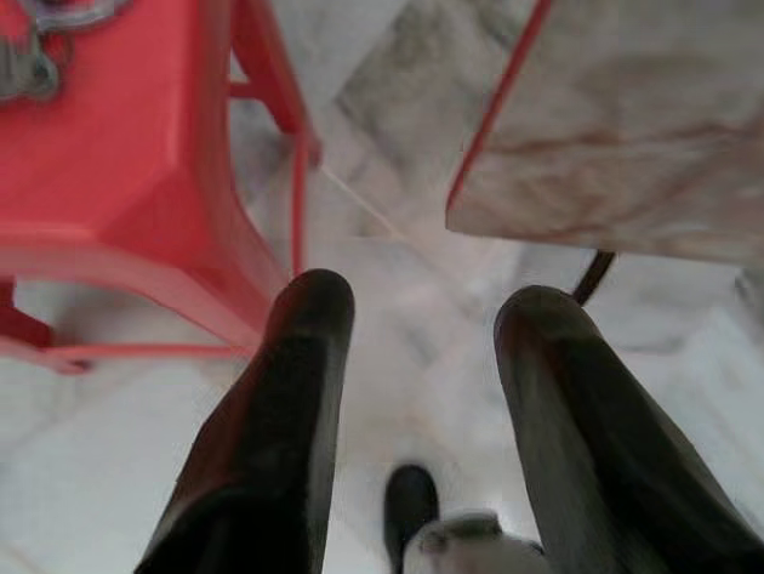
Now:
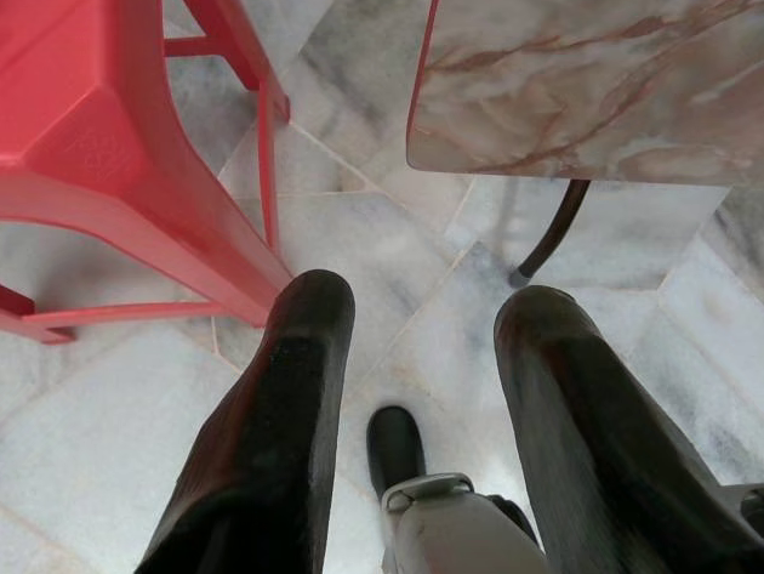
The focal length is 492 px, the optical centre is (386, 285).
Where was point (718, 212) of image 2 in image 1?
[739, 284]
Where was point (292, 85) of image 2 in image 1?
[325, 130]
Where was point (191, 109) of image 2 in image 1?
hidden
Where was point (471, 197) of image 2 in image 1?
[495, 251]
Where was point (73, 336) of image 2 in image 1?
[88, 368]
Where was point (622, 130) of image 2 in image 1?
[664, 213]
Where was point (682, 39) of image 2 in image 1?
[737, 143]
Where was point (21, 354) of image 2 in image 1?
[34, 381]
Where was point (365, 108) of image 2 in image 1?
[395, 157]
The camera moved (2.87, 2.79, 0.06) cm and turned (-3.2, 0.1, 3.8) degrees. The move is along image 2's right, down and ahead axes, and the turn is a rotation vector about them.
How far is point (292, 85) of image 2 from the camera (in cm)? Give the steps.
In image 1: (325, 130)
Lens distortion: small
With the camera's turn undone = (325, 130) rotated by (3.2, -0.1, -3.8) degrees = (312, 104)
Parallax in x = 312 - 292 = 20 px
Pixels from centre = 312 - 386 = -74 px
Depth = (focal length × move right - pixels from centre × move ahead) / parallax = (492 × 2.87 - (-74) × 0.06) / 20 = (1412.04 - (-4.44)) / 20 = 1416.48 / 20 = 70.8 cm
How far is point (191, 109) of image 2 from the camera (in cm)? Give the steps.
In image 1: hidden, so can't triangulate
Depth ≈ 69.8 cm
